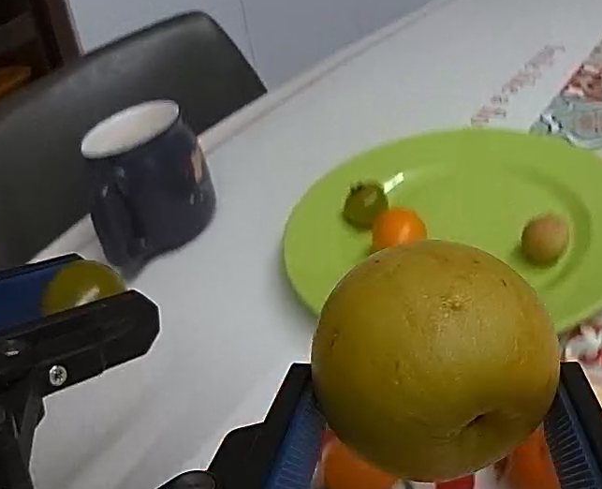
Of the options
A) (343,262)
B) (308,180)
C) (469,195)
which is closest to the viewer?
(343,262)

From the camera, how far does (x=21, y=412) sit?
96 mm

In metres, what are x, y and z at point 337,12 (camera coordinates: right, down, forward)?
(0.075, -0.587, 1.389)

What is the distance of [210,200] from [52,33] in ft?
2.588

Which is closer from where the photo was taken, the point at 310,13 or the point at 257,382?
the point at 257,382

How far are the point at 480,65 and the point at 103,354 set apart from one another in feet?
1.787

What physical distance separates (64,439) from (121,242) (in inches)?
5.36

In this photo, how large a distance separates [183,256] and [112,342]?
26.8 centimetres

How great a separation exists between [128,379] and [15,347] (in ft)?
0.721

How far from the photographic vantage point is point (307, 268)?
1.105 ft

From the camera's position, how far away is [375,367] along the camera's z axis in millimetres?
101

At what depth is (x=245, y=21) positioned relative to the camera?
1.191 meters

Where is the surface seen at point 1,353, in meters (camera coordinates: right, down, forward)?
(-0.065, 0.023, 0.109)

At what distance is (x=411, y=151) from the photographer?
418mm

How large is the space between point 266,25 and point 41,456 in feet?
3.691

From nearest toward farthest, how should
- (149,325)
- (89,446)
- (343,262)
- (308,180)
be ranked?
(149,325)
(89,446)
(343,262)
(308,180)

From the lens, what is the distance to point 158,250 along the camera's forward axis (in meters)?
0.420

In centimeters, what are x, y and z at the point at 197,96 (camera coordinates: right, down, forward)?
(-11.9, -16.0, 61.9)

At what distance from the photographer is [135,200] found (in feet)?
1.259

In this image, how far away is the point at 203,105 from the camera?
623mm

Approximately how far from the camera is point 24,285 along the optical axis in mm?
164

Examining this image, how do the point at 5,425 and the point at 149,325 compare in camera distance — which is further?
the point at 149,325

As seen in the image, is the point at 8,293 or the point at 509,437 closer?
the point at 509,437
